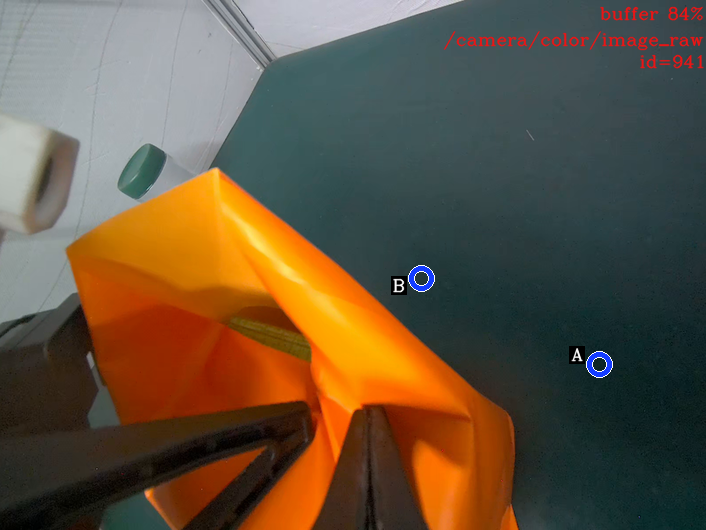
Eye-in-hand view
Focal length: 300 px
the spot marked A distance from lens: 6.8 inches
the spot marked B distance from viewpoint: 10.1 inches
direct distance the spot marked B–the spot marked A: 5.1 inches
